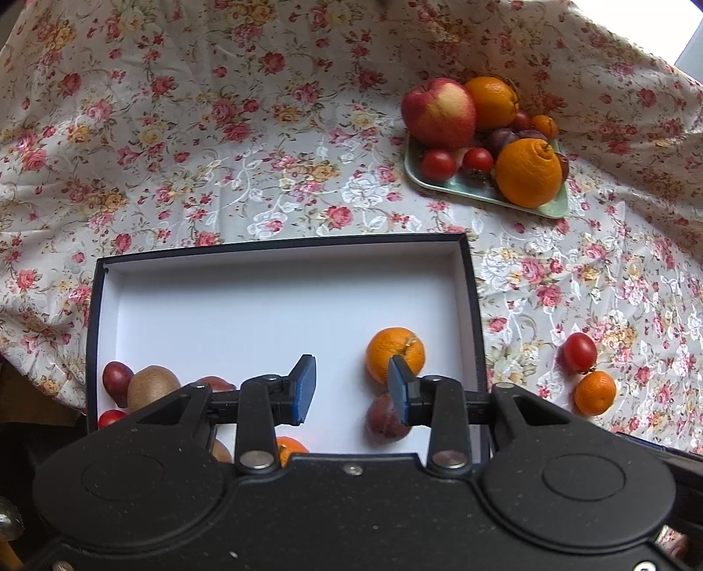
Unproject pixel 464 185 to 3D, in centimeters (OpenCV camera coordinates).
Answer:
(10.9, -10.1, 30.4)

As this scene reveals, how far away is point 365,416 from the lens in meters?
0.231

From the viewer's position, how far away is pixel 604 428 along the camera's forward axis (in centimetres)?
22.2

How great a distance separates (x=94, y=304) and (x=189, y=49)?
263mm

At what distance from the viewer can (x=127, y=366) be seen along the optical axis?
225 mm

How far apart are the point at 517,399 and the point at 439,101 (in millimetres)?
262

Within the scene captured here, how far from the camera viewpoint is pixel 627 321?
256 millimetres

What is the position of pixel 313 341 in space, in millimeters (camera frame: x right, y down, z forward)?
(-31, 42, 248)

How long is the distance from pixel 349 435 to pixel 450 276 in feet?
0.487

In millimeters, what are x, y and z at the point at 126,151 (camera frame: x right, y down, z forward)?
(-241, -142, 263)

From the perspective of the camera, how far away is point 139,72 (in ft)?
0.736

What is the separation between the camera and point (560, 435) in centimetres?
6.0

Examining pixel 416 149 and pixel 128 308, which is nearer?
pixel 128 308

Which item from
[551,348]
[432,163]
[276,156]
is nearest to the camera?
[551,348]

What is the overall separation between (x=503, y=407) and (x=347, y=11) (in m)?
0.361

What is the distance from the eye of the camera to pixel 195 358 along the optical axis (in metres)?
0.243

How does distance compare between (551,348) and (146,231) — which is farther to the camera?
(146,231)

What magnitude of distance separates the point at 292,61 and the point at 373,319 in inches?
10.86

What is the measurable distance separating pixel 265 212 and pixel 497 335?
232 mm

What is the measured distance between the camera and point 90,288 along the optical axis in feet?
0.857

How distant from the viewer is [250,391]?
8.9cm

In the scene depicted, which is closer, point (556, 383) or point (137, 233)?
point (556, 383)

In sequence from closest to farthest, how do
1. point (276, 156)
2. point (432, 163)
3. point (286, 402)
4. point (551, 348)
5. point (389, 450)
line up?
1. point (286, 402)
2. point (389, 450)
3. point (551, 348)
4. point (432, 163)
5. point (276, 156)
